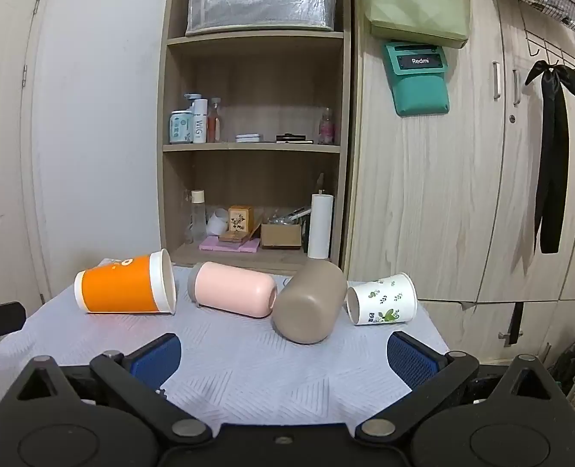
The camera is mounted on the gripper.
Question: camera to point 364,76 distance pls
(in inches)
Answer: 25.9

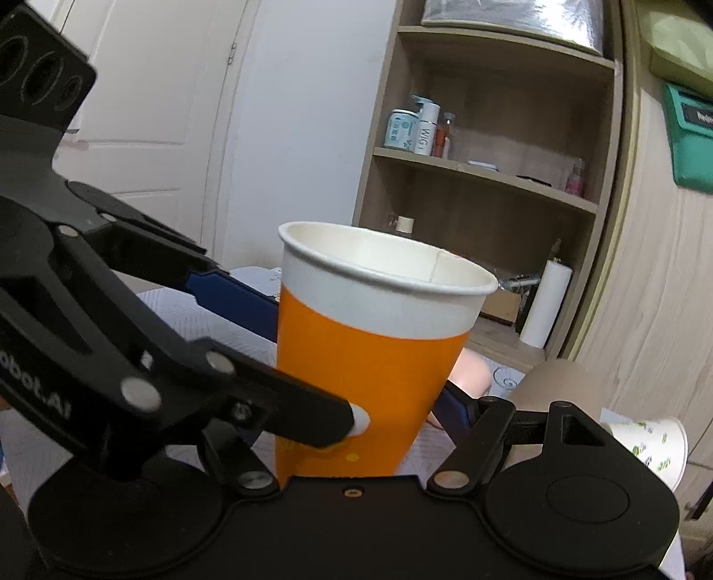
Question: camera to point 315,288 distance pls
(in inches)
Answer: 3.4

